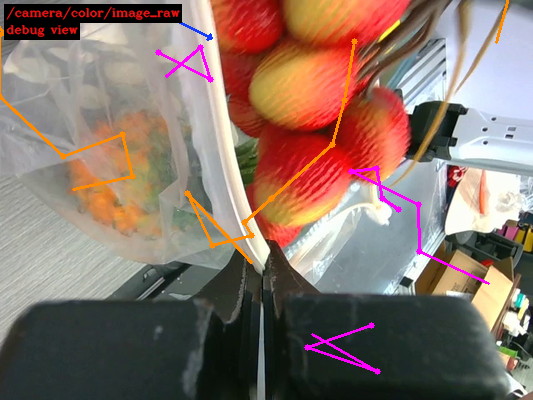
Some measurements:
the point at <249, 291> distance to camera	88 millimetres
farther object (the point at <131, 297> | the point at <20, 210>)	the point at <131, 297>
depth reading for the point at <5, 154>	250 millimetres
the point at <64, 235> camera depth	298 millimetres
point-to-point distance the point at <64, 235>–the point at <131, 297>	112 millimetres
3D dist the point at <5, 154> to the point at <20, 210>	48 millimetres
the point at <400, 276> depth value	863 millimetres
